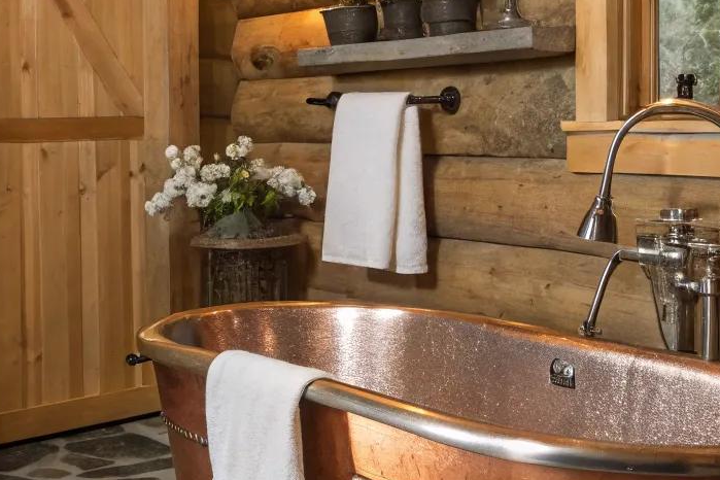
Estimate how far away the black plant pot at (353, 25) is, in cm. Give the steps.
Edges: (324, 25), (378, 25)
Real size ≈ 16.4 cm
Size in the image = 378 - 324 = 54 px
Focal length ≈ 1080 px
Distance = focal length × real size / size in the image = 1080 × 16.4 / 54 = 328.0 cm
